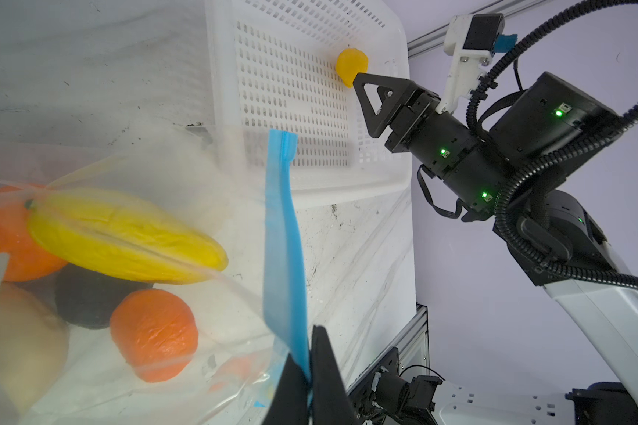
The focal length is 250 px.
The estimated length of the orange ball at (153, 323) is 7.8 cm.
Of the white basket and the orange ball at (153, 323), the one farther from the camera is the white basket.
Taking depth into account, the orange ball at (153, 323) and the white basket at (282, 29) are 37.3 cm apart.
